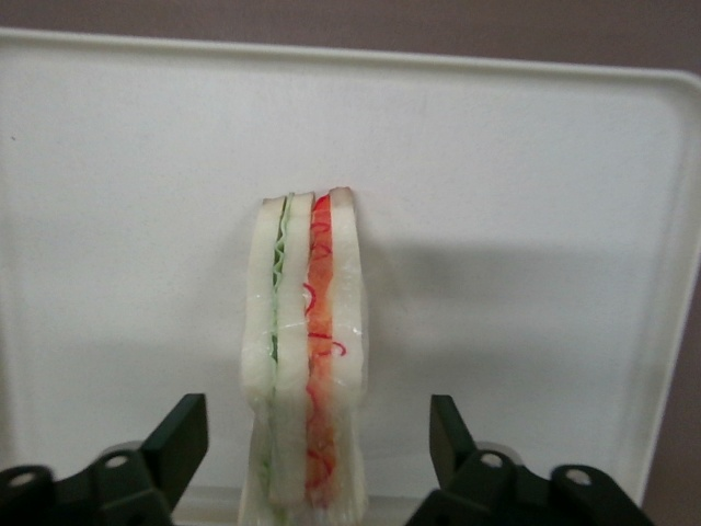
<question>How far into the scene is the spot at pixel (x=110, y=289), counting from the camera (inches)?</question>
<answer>The spot at pixel (x=110, y=289) sits about 9.1 in away.</answer>
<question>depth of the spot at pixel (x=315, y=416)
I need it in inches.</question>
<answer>It's 5.9 in away.</answer>
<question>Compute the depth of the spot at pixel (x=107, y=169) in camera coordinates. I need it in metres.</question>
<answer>Approximately 0.217 m.</answer>
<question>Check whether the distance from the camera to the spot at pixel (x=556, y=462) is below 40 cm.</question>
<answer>yes</answer>
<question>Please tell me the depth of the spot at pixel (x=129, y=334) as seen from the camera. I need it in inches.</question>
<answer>Roughly 9.3 in.</answer>
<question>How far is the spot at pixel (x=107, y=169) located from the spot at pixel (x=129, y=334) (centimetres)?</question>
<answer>The distance is about 9.0 cm.</answer>
